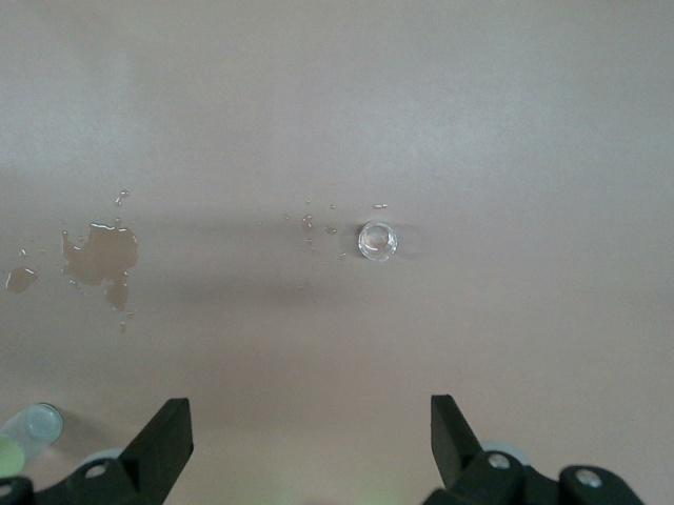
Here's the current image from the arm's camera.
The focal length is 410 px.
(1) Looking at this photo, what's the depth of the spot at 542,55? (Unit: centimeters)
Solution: I'd say 55.2 centimeters.
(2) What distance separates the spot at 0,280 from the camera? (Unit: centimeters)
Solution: It's 64.0 centimeters away.
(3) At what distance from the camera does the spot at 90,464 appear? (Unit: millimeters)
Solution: Depth: 106 millimeters.
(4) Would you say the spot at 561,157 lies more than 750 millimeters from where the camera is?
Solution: No
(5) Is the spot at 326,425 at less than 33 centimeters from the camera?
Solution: No
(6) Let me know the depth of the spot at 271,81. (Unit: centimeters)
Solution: It's roughly 56.8 centimeters from the lens.
